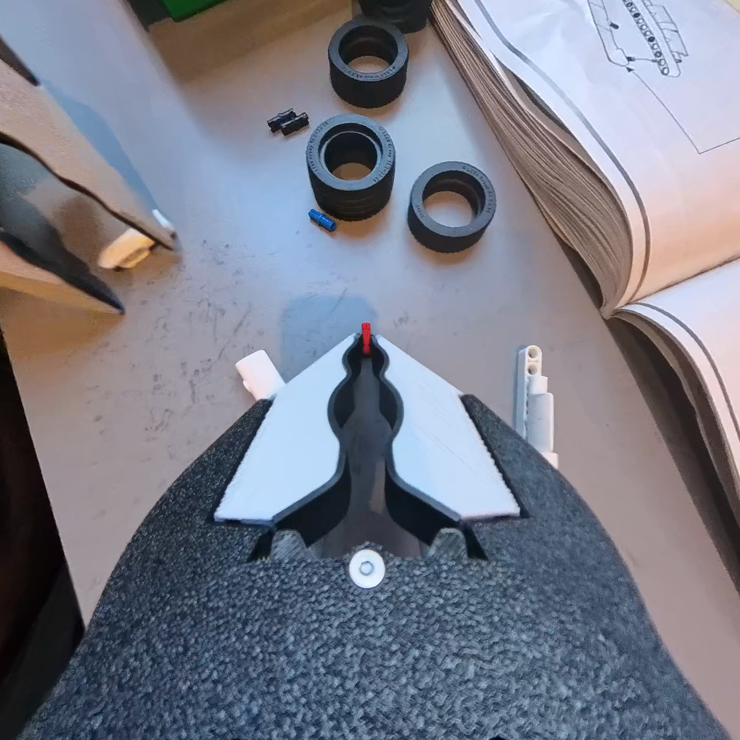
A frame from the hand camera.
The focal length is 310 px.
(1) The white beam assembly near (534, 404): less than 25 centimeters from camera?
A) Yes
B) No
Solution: A) Yes
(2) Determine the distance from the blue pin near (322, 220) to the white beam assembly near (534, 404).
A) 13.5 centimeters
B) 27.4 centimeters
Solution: A) 13.5 centimeters
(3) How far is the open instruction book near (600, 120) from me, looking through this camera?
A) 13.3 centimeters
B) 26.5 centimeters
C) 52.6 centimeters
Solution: A) 13.3 centimeters
